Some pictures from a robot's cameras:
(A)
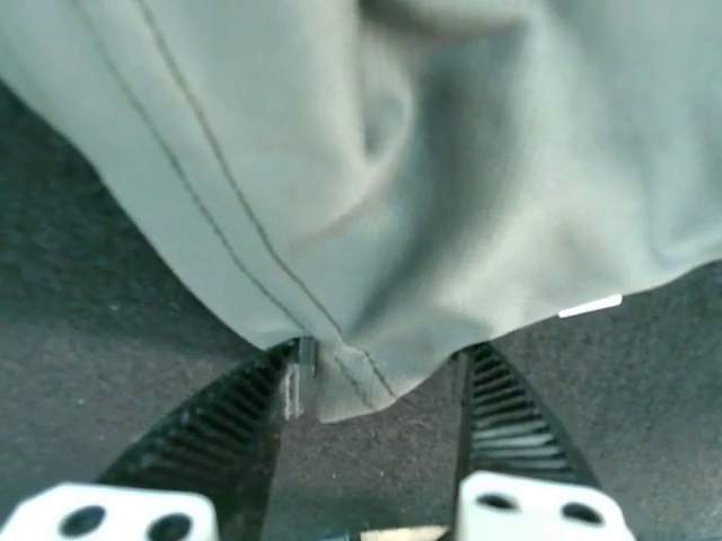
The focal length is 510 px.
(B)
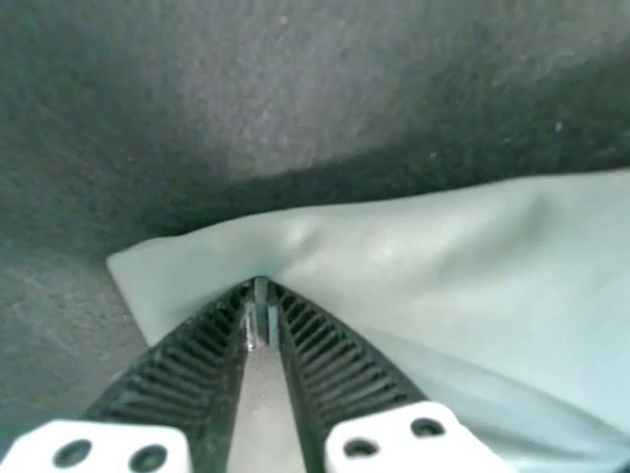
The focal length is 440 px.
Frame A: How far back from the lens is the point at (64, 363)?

Approximately 13.7 centimeters.

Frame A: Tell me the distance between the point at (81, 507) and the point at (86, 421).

Approximately 6.4 centimeters.

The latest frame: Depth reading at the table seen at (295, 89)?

Approximately 12.6 centimeters.

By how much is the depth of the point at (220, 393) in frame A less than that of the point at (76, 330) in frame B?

2.3 centimeters.

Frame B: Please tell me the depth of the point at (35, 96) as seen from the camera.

Approximately 12.5 centimeters.

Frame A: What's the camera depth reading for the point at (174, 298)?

Approximately 13.2 centimeters.

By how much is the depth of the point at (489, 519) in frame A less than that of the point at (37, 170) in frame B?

4.0 centimeters.

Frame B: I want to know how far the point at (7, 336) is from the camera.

Approximately 14.8 centimeters.

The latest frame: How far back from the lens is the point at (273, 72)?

Approximately 12.5 centimeters.

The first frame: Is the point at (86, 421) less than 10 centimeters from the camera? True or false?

False.

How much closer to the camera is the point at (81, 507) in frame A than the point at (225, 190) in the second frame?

4.6 centimeters.

